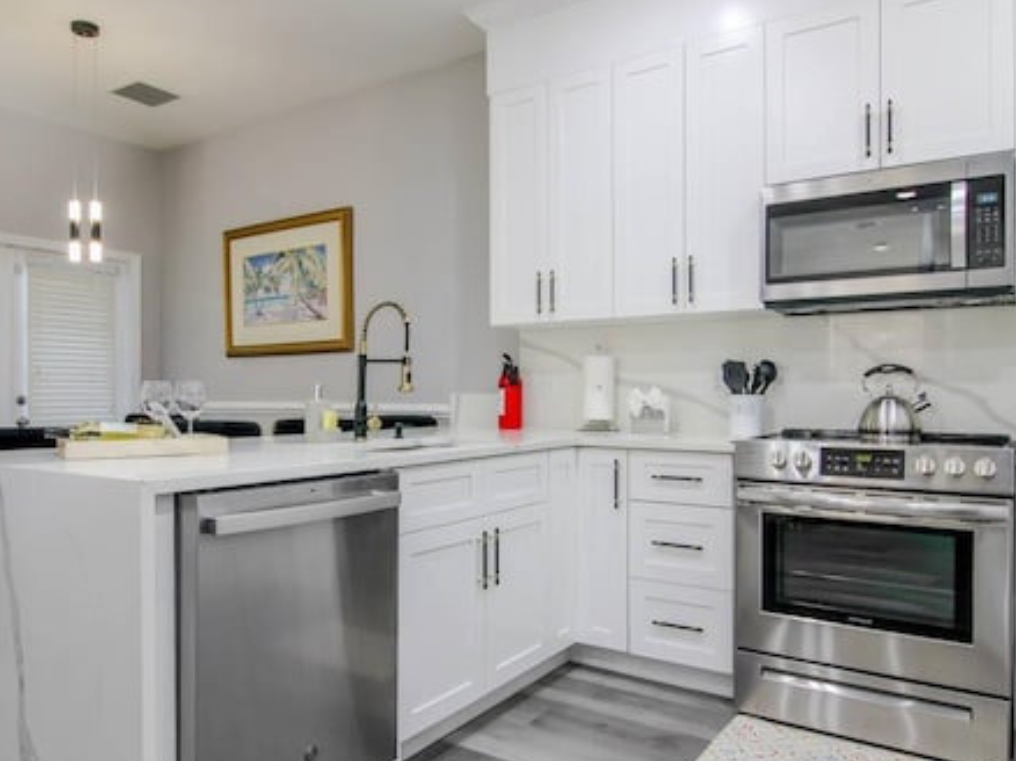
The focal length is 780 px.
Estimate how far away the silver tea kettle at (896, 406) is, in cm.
280.5
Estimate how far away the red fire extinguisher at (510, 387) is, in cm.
382.2
